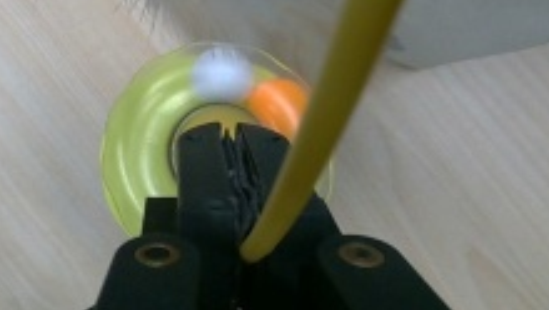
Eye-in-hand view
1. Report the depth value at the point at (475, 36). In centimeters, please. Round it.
24 centimetres
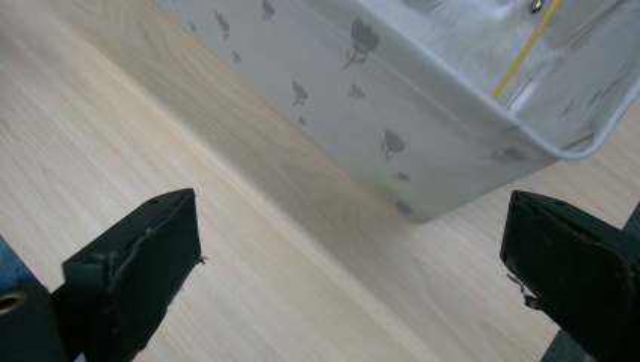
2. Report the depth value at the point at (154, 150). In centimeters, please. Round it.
35 centimetres
